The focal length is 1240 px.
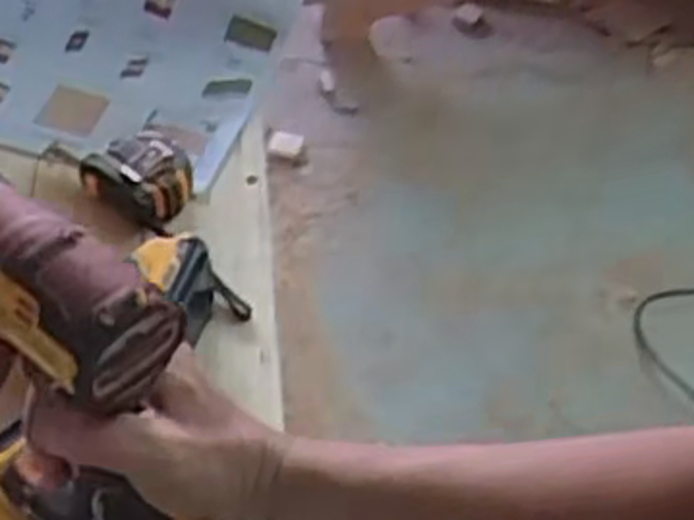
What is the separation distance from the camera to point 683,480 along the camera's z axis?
0.501m

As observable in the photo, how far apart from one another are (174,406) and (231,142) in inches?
13.75

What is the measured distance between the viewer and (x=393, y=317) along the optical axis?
190.6 centimetres

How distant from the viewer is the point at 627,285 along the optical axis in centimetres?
197.8

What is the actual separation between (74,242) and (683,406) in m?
1.554

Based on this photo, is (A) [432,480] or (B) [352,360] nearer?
(A) [432,480]

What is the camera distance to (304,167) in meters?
2.157

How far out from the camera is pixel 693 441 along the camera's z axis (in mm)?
510

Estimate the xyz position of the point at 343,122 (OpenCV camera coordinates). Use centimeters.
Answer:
(-0.8, -24.7, 223.7)

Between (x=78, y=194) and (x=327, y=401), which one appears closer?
(x=78, y=194)

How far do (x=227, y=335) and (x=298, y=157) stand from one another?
1.432 m

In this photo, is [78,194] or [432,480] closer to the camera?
[432,480]

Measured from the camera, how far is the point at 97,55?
89.4cm

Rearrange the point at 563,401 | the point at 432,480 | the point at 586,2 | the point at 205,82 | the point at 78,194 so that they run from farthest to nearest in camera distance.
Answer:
the point at 586,2 → the point at 563,401 → the point at 205,82 → the point at 78,194 → the point at 432,480

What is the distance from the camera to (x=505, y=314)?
195.5 centimetres

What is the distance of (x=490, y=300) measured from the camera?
6.400ft

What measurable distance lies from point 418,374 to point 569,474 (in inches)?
55.71

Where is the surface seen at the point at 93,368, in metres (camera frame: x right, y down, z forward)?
(-0.096, 0.041, 0.463)

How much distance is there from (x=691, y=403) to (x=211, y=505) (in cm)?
148.1

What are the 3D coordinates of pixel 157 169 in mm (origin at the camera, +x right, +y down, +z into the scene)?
(-123, -59, 798)

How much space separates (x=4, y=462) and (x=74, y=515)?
1.97 inches

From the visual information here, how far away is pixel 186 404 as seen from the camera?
1.760 feet

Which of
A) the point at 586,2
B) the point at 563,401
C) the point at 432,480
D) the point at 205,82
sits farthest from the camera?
the point at 586,2
